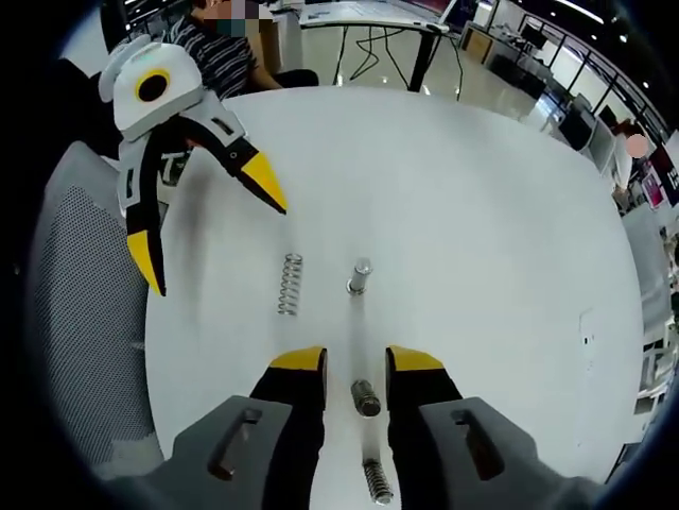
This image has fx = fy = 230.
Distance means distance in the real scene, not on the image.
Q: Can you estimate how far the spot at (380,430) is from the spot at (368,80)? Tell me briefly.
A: Just about 89.1 in.
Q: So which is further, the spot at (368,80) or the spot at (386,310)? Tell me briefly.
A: That's the spot at (368,80).
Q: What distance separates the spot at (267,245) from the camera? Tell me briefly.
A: The camera is 8.1 in from the spot at (267,245).
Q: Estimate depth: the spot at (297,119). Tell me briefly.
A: It's 11.3 in away.
